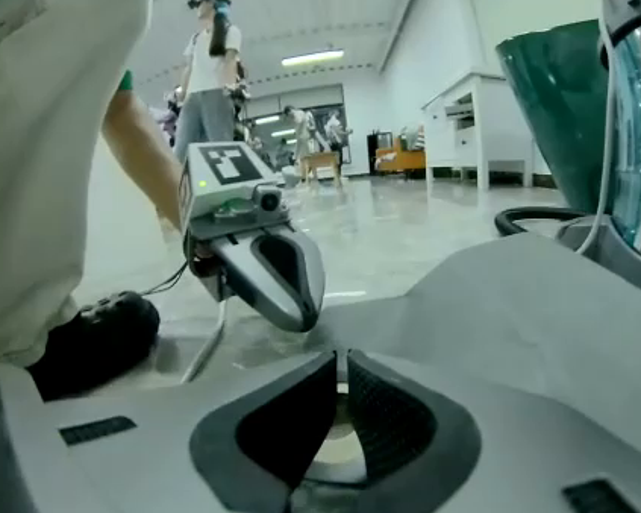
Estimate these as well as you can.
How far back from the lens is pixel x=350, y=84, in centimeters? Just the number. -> 451.9
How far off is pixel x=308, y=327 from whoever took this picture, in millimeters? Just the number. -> 164
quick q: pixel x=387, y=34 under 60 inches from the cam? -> no
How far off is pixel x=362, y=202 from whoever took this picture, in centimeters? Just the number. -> 119.1
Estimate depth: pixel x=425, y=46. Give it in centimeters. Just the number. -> 217.6
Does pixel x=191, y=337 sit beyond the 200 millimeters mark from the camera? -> yes
